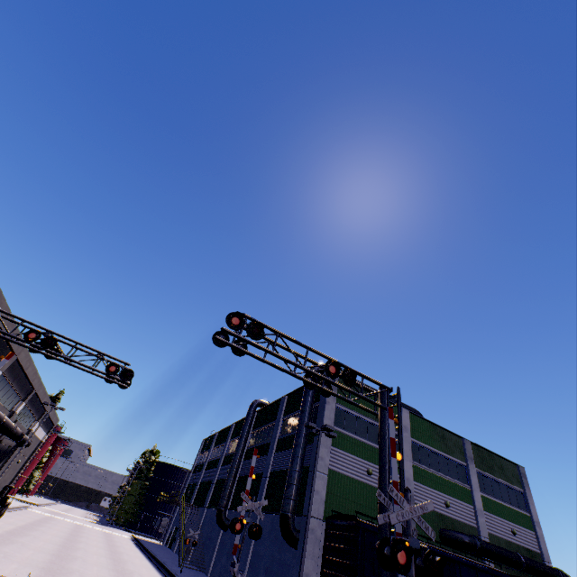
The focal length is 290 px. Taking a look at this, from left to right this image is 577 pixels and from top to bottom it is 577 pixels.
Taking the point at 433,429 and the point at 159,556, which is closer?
the point at 433,429

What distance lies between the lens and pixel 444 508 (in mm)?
23297

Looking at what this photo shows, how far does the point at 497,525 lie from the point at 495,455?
253 inches

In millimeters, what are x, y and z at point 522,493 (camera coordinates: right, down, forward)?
(23213, 20351, 28625)

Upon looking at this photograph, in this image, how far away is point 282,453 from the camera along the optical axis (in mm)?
25406

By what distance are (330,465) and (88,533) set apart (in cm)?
3343

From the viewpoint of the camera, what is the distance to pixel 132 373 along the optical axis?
630 inches

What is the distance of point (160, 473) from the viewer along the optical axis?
63750 millimetres

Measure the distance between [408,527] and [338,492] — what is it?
13.3 meters

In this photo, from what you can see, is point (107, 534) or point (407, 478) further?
point (107, 534)

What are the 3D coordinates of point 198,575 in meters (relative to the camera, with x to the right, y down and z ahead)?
(-7.72, 24.71, 24.83)

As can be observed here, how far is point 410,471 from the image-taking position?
23359 millimetres

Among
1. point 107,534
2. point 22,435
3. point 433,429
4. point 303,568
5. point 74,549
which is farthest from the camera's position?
point 107,534

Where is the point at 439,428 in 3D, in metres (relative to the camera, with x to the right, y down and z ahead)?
(14.49, 13.45, 27.69)

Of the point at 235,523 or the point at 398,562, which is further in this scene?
the point at 235,523

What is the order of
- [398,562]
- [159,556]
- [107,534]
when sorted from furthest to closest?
1. [107,534]
2. [159,556]
3. [398,562]

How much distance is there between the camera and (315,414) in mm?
23922

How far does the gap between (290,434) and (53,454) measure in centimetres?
8029

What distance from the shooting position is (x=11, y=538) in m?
18.8

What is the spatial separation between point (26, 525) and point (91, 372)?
23.2 m

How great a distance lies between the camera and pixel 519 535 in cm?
2561

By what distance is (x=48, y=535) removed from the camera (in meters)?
24.3

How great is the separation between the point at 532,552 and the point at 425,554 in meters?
29.0
